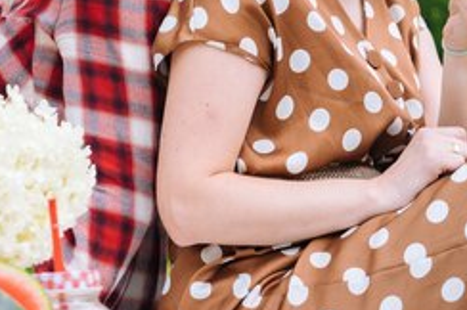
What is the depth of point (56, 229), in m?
3.94
